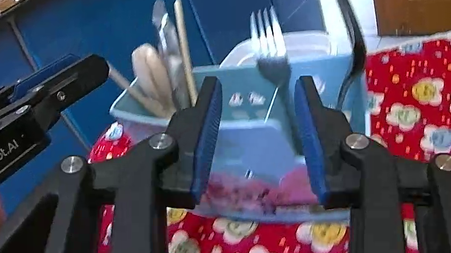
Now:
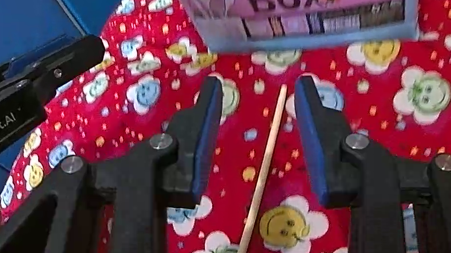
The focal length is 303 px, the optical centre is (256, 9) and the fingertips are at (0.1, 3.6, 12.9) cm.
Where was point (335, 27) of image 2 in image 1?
[287, 212]
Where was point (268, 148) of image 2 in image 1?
out of view
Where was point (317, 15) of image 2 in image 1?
[269, 204]
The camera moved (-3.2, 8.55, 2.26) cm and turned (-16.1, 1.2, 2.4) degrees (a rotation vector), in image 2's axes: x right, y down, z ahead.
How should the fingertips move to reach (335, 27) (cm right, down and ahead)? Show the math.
In image 1: (287, 212)
Lens distortion: too large to triangulate
Depth by eye ≈ 21.5 cm
Right of the camera ≈ 5.7 cm
Down from the camera ≈ 1.4 cm
Offset = (right, down, depth) − fingertips = (5.7, 1.4, 21.5) − (0.1, 3.6, 12.9) = (5.6, -2.2, 8.6) cm
Between the fingers? no
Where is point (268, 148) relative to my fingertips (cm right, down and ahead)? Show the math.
In image 1: out of view, so can't triangulate
Depth by eye ≈ 17.6 cm
Right of the camera ≈ 0.8 cm
Down from the camera ≈ 8.7 cm
Offset = (right, down, depth) − fingertips = (0.8, 8.7, 17.6) − (0.1, 3.6, 12.9) = (0.7, 5.1, 4.7) cm
Between the fingers? no
